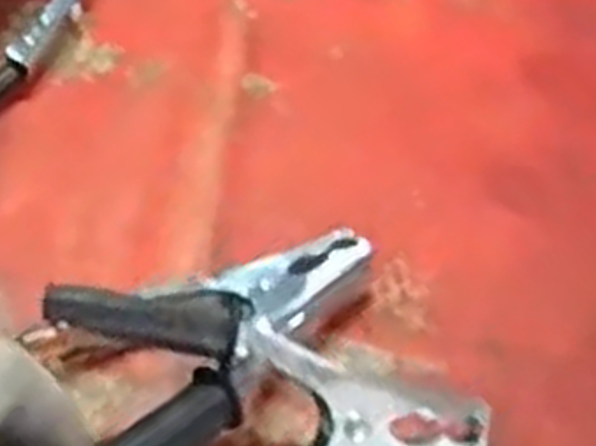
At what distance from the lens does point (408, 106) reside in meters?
0.584

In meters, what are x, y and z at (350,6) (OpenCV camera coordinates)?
(0.023, -0.096, 0.617)

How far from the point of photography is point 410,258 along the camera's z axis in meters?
0.530

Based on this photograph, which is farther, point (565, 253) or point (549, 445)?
point (565, 253)

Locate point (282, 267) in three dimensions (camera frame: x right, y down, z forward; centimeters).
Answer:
(-0.6, 1.6, 49.7)

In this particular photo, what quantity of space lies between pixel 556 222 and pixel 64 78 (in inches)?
8.16

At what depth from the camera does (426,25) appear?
61.8 centimetres

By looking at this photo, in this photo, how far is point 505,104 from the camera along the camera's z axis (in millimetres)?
591

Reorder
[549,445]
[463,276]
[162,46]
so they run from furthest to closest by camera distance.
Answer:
[162,46], [463,276], [549,445]

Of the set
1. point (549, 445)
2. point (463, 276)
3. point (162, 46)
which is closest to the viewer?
point (549, 445)

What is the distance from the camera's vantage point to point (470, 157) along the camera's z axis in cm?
57.0

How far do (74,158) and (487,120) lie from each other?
0.172m

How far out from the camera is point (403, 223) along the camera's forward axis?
1.784ft

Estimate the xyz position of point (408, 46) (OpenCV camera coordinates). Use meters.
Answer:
(0.048, -0.077, 0.608)

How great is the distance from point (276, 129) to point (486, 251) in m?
0.099

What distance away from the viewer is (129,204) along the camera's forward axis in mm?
540

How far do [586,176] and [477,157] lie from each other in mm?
44

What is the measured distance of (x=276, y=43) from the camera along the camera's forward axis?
1.945 feet

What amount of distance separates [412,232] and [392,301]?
3.9 cm

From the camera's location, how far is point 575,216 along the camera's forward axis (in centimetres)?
55.5

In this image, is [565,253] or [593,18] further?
[593,18]

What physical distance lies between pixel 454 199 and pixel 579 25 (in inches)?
4.68
